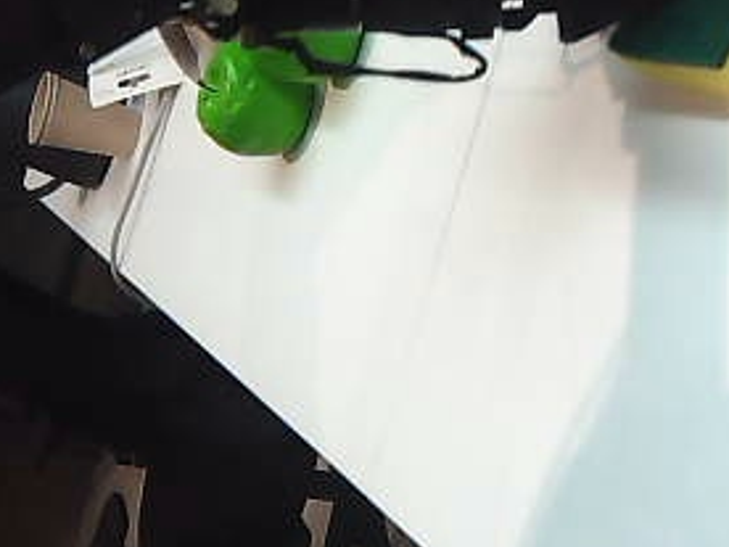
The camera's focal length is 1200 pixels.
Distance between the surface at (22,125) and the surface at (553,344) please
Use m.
1.045 m.
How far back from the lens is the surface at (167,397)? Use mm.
1837 mm.
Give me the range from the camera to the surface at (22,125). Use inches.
57.4 in.
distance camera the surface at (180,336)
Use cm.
193.3 cm.
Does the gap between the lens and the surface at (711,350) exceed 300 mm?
Yes.
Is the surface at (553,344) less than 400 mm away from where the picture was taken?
No.
